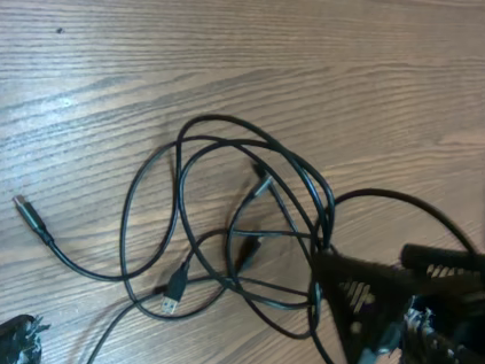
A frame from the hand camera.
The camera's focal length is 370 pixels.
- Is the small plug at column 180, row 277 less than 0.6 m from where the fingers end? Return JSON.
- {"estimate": true}
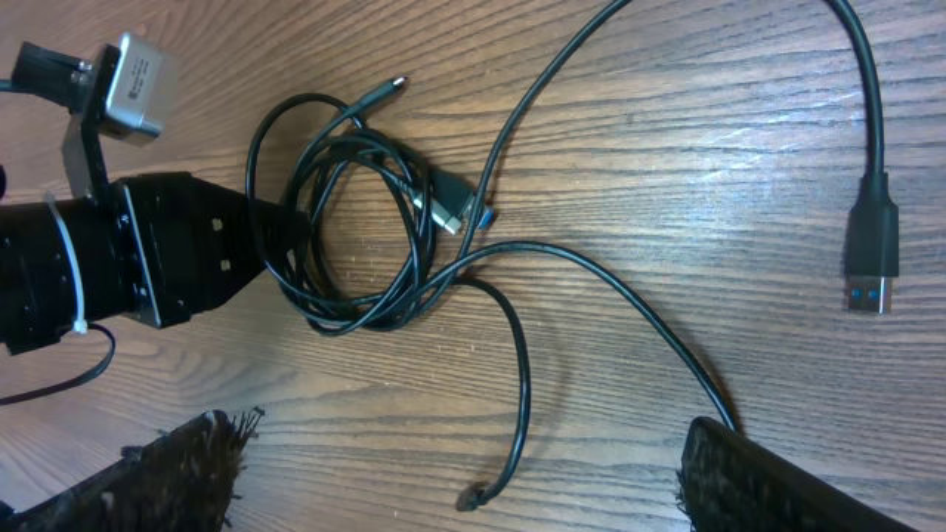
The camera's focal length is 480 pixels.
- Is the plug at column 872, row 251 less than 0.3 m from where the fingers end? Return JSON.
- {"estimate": true}
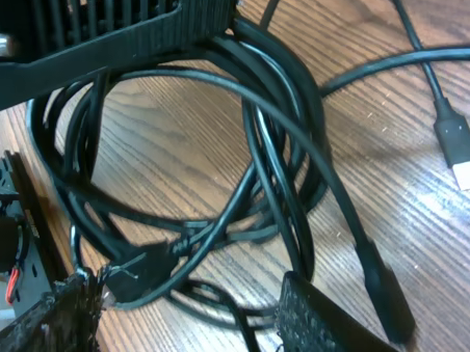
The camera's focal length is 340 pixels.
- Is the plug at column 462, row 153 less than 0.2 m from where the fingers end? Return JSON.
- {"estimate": true}
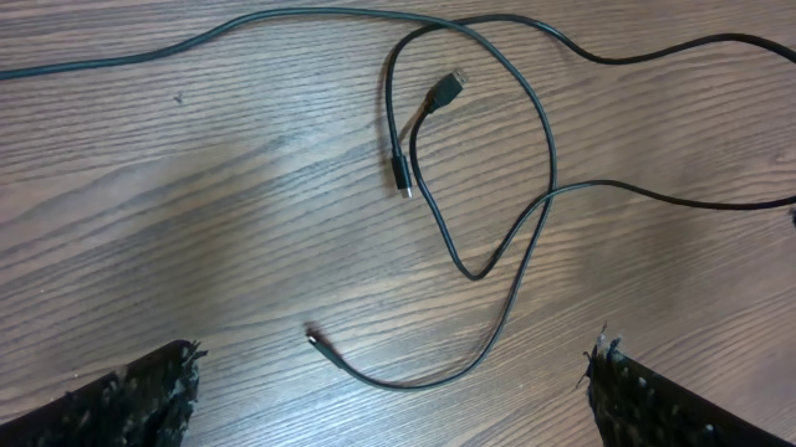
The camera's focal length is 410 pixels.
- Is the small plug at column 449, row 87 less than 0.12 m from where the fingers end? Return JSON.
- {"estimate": false}
